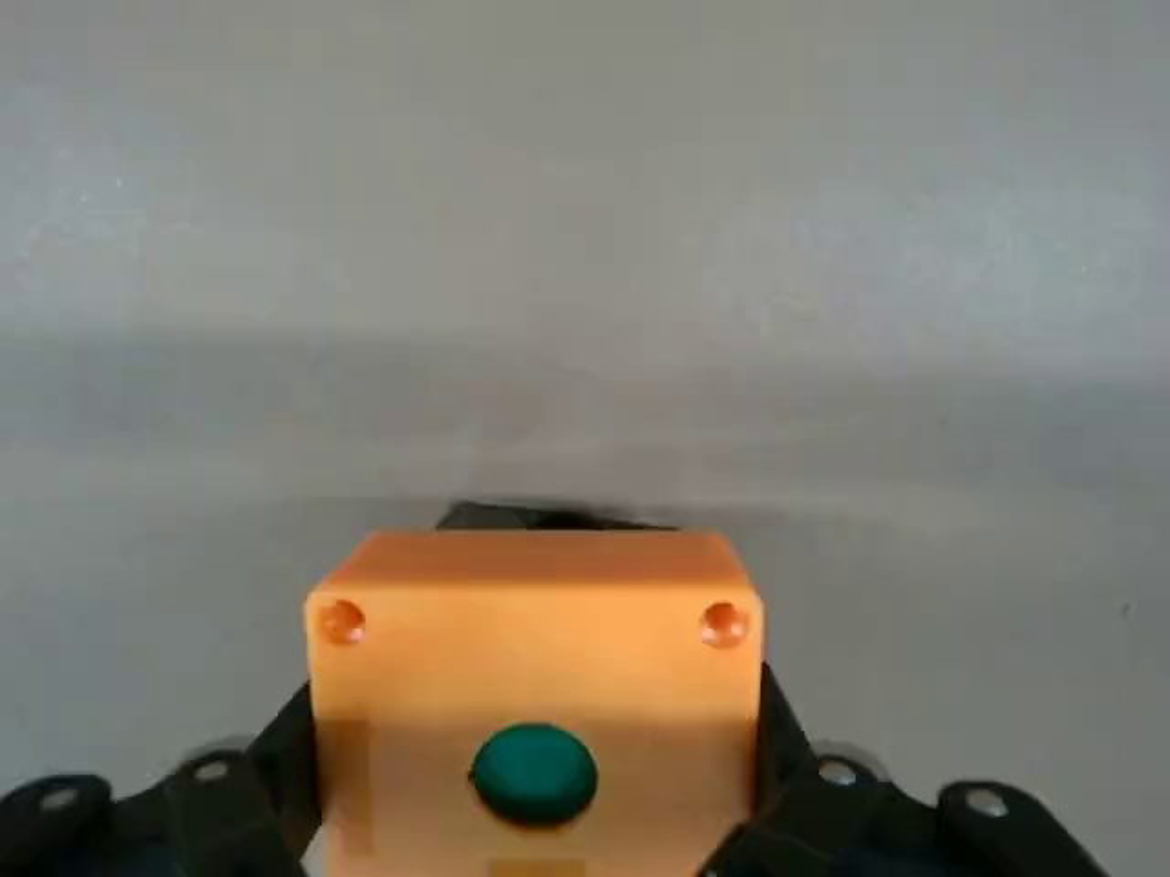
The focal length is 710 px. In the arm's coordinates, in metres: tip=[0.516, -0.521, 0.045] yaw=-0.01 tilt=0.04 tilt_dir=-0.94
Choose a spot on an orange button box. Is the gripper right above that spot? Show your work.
Orange button box: at (532, 658)
Spot straight below the gripper: (550, 678)
Error right in the picture: about -0.001 m
Error up in the picture: about 0.022 m
Picture right, in the arm's axes = (cos(yaw), sin(yaw)) = (cos(-0.01), sin(-0.01)) = (1.000, -0.010)
Picture up, in the arm's axes = (-sin(yaw), cos(yaw)) = (0.010, 1.000)
Move = error right * picture right + error up * picture up = -0.001 * (1.000, -0.010) + 0.022 * (0.010, 1.000) = (-0.001, 0.022) m
Goal = tip + move = (0.516, -0.521) + (-0.001, 0.022) = (0.515, -0.499) m
Length of the move = sqrt((-0.001)^2 + 0.022^2) = 0.022 m
Lined up (within 0.02 m)? 0.022 >= 0.02, so no
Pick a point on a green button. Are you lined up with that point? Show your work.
Green button: at (532, 768)
Spot straight below the gripper: (550, 678)
Error right in the picture: about -0.002 m
Error up in the picture: about 0.002 m
Picture right, in the arm's axes = (cos(yaw), sin(yaw)) = (cos(-0.01), sin(-0.01)) = (1.000, -0.010)
Picture up, in the arm's axes = (-sin(yaw), cos(yaw)) = (0.010, 1.000)
Move = error right * picture right + error up * picture up = -0.002 * (1.000, -0.010) + 0.002 * (0.010, 1.000) = (-0.002, 0.002) m
Goal = tip + move = (0.516, -0.521) + (-0.002, 0.002) = (0.514, -0.519) m
Length of the move = sqrt((-0.002)^2 + 0.002^2) = 0.003 m
Lined up (within 0.02 m)? 0.003 < 0.02, so yes
